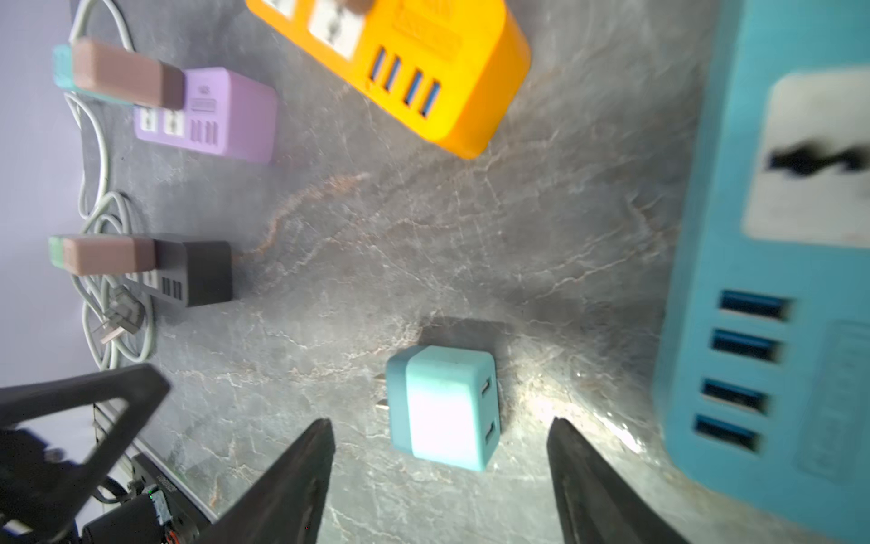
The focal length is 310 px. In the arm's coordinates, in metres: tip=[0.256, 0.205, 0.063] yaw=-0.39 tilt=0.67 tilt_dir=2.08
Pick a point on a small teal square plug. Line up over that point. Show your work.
Small teal square plug: at (442, 390)
Going straight down, the gripper lands at: (476, 394)
Error right in the image ≈ -0.014 m
Error up in the image ≈ 0.000 m
Image right, in the arm's axes = (cos(yaw), sin(yaw)) = (cos(-0.39), sin(-0.39)) = (0.925, -0.380)
Image up, in the arm's axes = (-sin(yaw), cos(yaw)) = (0.380, 0.925)
Move = error right × image right + error up × image up = -0.014 × (0.925, -0.380) + 0.000 × (0.380, 0.925) = (-0.013, 0.005) m
New position = tip + move = (0.256, 0.205) + (-0.013, 0.005) = (0.243, 0.210) m
Distance to move = √((-0.013)² + 0.005²) = 0.014 m
Lined up to begin with (within 0.02 m)? 0.014 < 0.02, so yes
